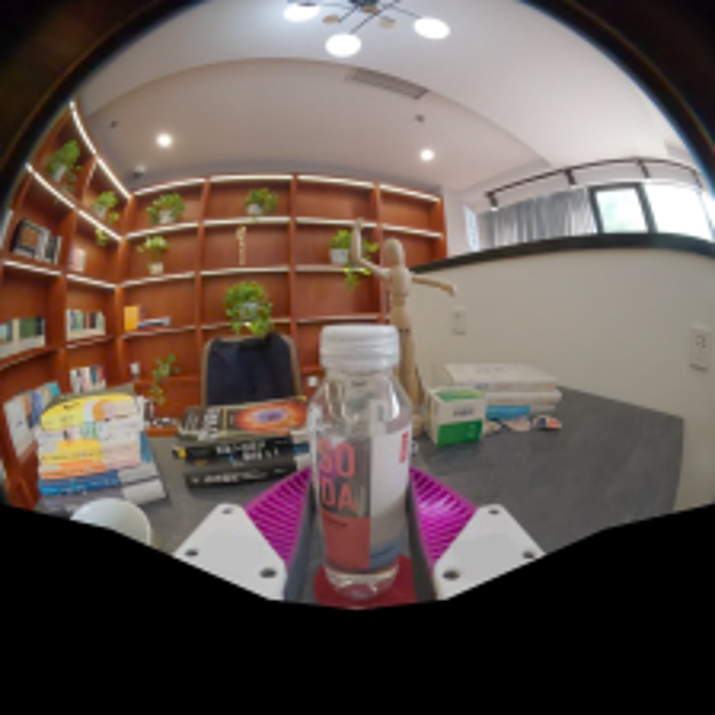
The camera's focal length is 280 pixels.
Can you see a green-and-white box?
Yes.
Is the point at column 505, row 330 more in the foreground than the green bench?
I can't answer that: there isn't a green bench in the photo.
